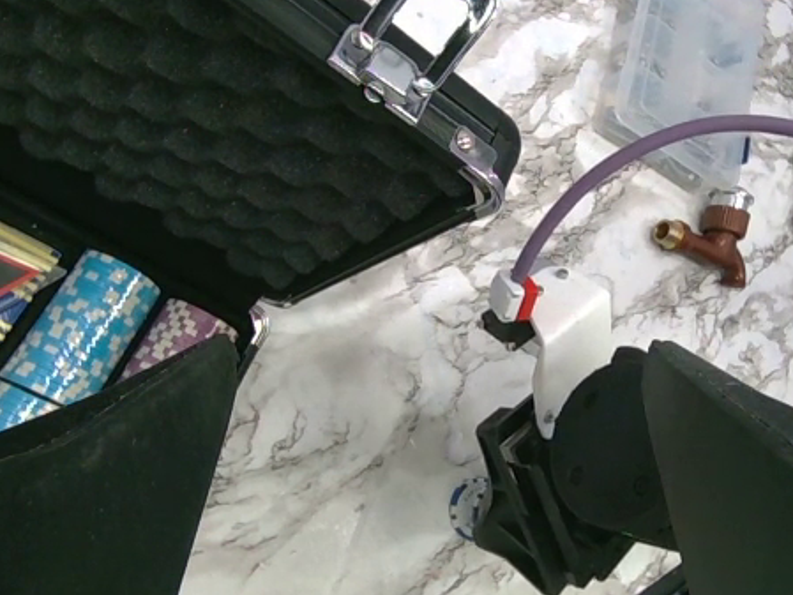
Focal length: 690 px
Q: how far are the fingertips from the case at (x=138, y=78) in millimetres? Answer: 164 mm.
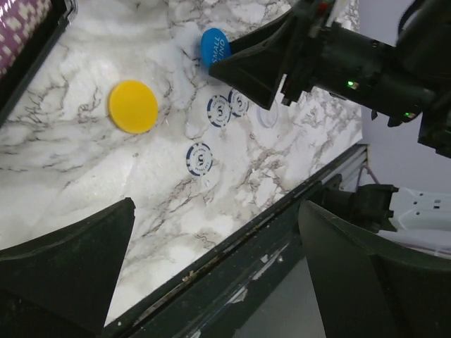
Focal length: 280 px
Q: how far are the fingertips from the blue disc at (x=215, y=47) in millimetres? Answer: 222 mm.
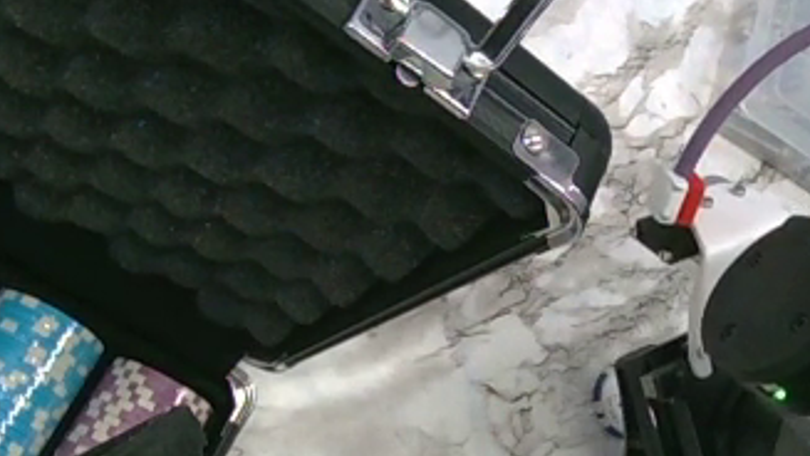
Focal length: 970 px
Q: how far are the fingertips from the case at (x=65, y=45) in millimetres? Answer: 163 mm.
